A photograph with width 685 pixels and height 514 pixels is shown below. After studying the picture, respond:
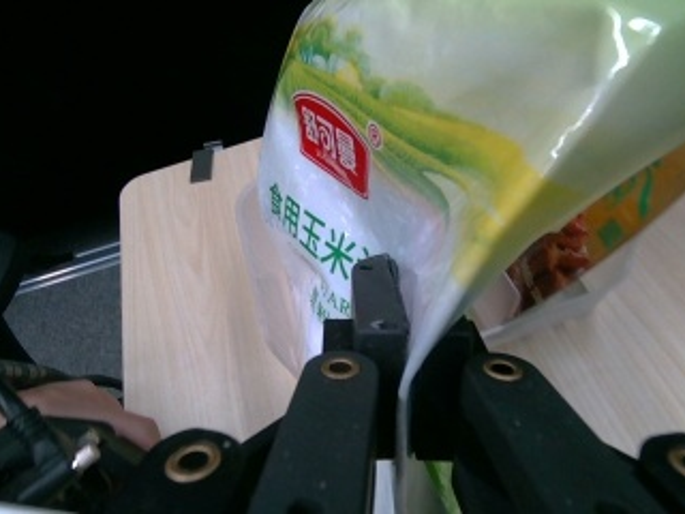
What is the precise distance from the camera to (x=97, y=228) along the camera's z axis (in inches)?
44.78

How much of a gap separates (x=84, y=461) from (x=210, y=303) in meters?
0.22

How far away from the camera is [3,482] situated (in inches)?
5.85

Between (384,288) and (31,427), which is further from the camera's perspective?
(31,427)

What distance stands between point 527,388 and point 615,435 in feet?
0.91

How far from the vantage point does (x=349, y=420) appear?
60mm

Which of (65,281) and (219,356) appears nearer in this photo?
(219,356)

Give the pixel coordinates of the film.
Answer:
(416,356)

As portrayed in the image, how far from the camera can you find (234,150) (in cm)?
48.3

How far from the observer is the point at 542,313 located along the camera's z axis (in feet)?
0.95

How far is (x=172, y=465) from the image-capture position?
2.16 inches

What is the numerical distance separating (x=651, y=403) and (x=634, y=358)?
3.0 cm

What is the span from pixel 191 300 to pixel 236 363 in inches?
2.86

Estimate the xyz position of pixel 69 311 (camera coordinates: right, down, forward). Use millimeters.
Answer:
(-698, 140, 1191)

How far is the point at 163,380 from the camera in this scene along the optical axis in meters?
0.35

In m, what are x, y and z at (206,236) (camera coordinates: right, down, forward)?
(-0.122, -0.018, 0.420)

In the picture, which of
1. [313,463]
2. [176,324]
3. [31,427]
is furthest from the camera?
[176,324]

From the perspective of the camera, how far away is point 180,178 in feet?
1.54
